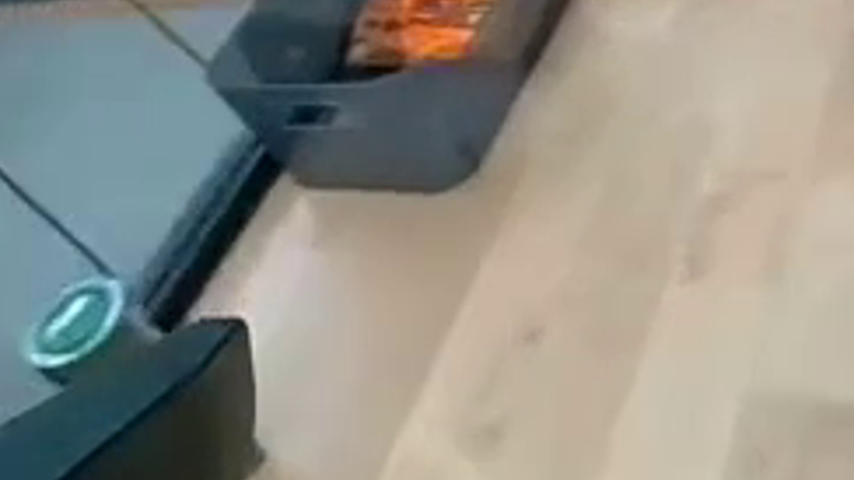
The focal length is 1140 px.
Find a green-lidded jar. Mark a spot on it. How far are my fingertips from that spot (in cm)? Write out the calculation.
Where the fingertips would meet: at (594, 381), depth ≈ 11.0 cm
Green-lidded jar: at (85, 331), depth ≈ 43.3 cm
Ahead = object depth − fingertip depth = 43.3 − 11.0 = 32.3 cm
Right of the fingertips ≈ -16.4 cm
Down from the fingertips ≈ 3.8 cm
Total distance = √(ahead² + right² + down²) = √(32.3² + (-16.4)² + 3.8²) = 36.4 cm
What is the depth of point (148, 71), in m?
2.717
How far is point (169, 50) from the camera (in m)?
2.754
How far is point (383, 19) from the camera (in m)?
0.689
